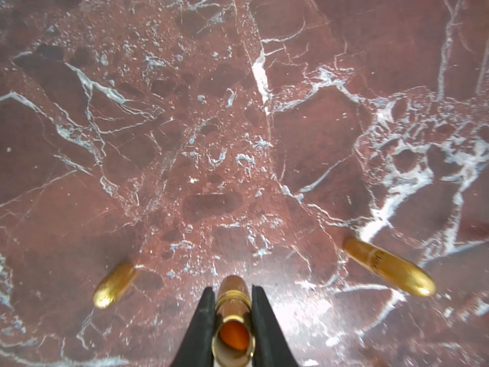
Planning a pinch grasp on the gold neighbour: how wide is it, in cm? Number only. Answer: 1.8
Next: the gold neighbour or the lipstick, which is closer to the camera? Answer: lipstick
